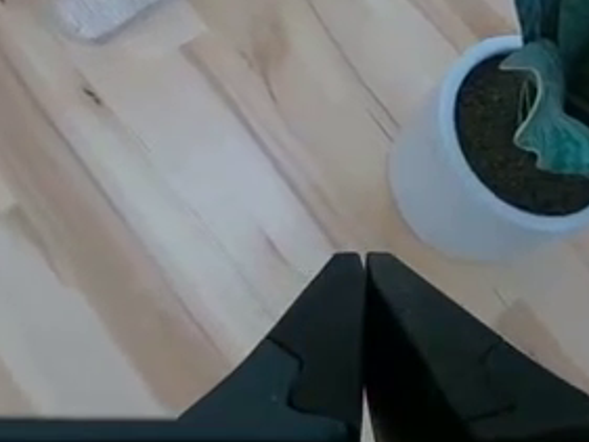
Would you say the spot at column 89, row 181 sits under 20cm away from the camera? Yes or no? no
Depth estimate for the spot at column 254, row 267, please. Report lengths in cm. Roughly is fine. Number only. 34
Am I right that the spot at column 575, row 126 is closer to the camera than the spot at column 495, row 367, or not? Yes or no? no
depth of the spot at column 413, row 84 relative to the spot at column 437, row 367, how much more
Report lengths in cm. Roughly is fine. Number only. 32
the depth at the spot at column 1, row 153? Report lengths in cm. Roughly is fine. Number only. 33
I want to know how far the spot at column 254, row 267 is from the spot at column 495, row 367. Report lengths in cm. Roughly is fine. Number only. 28
